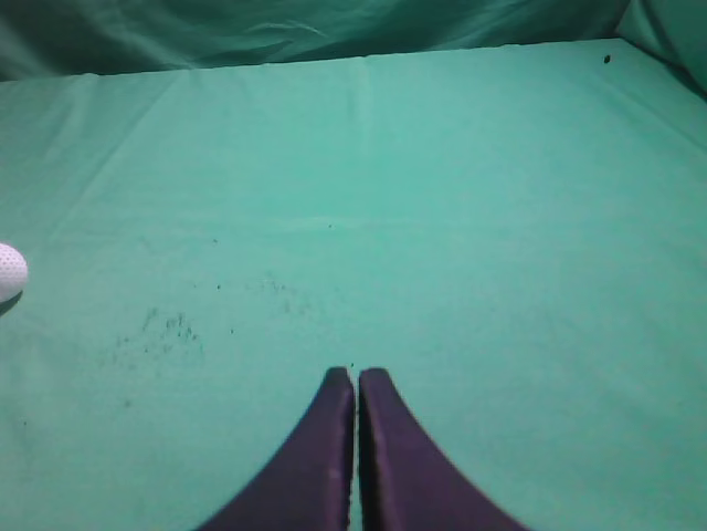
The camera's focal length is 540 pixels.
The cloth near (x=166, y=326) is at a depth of 332 mm.
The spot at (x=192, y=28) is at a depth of 707 mm.
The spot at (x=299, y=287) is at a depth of 348 mm.
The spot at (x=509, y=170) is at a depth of 435 mm.
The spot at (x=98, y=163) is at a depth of 515 mm.
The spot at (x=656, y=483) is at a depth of 229 mm.
